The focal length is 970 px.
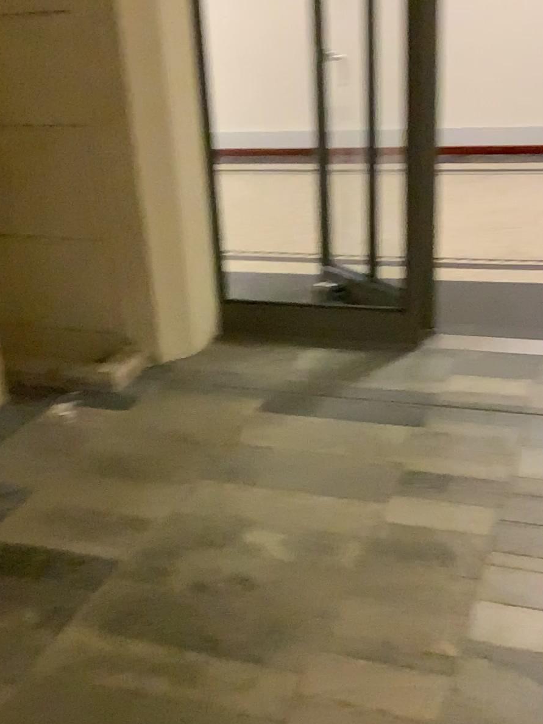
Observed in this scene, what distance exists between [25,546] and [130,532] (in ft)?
0.95

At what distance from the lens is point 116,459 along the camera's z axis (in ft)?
10.2

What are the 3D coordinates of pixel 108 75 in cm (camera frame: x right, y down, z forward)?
(-59, -102, 351)

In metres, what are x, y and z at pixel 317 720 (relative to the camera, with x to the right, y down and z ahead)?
(0.10, 0.73, 1.96)

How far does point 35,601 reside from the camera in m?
2.40

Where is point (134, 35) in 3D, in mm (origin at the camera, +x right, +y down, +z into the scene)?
(-480, -1150, 3457)

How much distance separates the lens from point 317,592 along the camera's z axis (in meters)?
2.38

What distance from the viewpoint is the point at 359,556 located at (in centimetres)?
252

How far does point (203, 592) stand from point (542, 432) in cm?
129

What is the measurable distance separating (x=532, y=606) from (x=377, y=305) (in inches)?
76.7

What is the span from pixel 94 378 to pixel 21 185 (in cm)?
82

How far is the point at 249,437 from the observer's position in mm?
3201

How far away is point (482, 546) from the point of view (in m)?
2.52

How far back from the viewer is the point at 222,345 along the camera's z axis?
13.0 ft

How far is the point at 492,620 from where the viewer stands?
2.24m

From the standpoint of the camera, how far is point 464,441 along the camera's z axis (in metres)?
3.07

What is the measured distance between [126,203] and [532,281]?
1.96 metres
